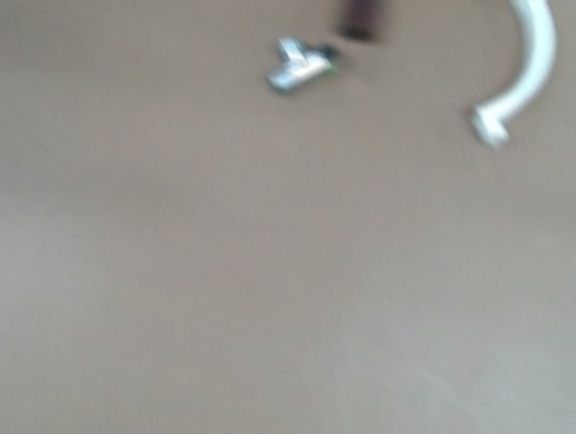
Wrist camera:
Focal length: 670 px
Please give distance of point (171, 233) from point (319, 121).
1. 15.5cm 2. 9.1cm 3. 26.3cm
1
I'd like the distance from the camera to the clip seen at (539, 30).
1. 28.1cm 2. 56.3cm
2
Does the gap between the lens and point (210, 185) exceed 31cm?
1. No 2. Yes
2
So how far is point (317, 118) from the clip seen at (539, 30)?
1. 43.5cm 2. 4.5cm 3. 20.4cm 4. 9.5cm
3
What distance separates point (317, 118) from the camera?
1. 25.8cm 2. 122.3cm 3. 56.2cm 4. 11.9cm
3
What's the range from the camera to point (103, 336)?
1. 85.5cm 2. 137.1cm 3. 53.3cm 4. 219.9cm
3
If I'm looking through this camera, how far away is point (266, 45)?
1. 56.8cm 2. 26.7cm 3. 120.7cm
1
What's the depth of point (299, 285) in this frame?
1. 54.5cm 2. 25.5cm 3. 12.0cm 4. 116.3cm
1
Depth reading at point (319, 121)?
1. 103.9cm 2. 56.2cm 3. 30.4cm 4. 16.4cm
2
